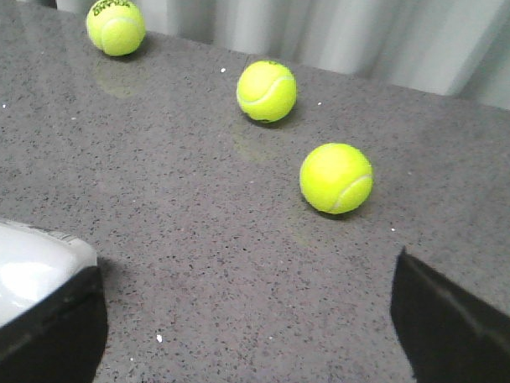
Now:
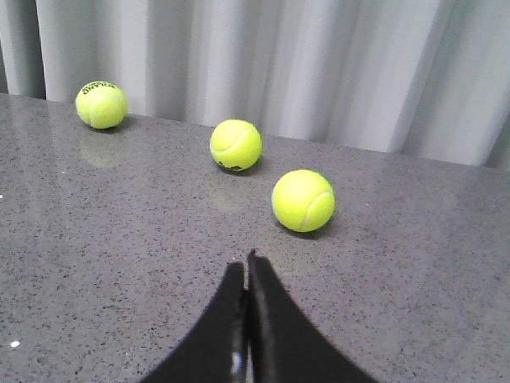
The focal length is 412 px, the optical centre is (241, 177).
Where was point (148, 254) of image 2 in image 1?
[160, 235]
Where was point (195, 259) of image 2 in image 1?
[209, 242]
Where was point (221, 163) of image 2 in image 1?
[247, 114]
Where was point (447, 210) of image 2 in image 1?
[501, 183]
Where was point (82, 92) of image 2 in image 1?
[93, 13]
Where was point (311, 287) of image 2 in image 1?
[332, 284]
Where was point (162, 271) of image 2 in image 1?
[173, 258]
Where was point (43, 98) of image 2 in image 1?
[53, 7]
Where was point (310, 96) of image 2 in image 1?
[363, 23]
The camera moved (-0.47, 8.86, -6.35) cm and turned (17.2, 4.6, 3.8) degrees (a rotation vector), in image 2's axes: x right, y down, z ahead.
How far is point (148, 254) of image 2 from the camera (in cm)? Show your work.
In image 1: (160, 235)
Lens distortion: small
Corrected for the turn = (160, 235) rotated by (-17.2, -4.6, -3.8) degrees = (124, 381)
Shift in y = 381 - 254 = 127 px
Pixels from centre = 381 - 177 = 204 px
Depth = (focal length * move down - pixels from centre * move ahead) / shift = (412 * 8.86 - 204 * (-6.35)) / 127 = (3650.32 - (-1295.4)) / 127 = 4945.72 / 127 = 38.9 cm
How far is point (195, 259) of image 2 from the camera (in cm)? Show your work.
In image 1: (209, 242)
Lens distortion: small
Corrected for the turn = (209, 242) rotated by (-17.2, -4.6, -3.8) degrees = (180, 384)
Shift in y = 384 - 259 = 125 px
Pixels from centre = 384 - 177 = 207 px
Depth = (focal length * move down - pixels from centre * move ahead) / shift = (412 * 8.86 - 207 * (-6.35)) / 125 = (3650.32 - (-1314.45)) / 125 = 4964.77 / 125 = 39.7 cm
